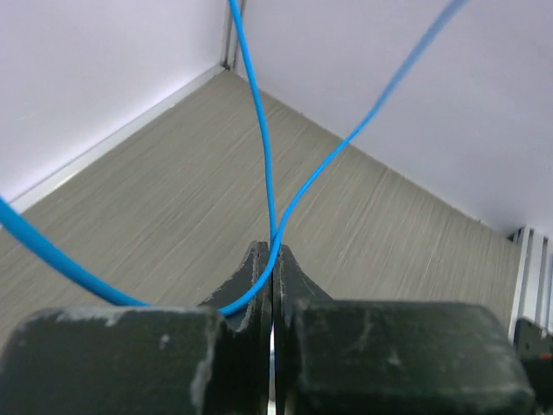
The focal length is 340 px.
What depth does the camera see pixel (364, 294) at, in metres? 0.525
Kindly provide the distance between pixel (327, 35) and pixel (504, 349). (in metres) 0.693
Along the viewing direction, how far away is pixel (196, 45), in metres? 0.673
Is pixel (327, 35) nearer the camera than pixel (327, 367), or is it the reverse? pixel (327, 367)
Compare the depth of pixel (504, 349) and pixel (365, 173); which is closer to the camera? pixel (504, 349)
Pixel (399, 56) closer than 1 metre to the lens? True or false? True
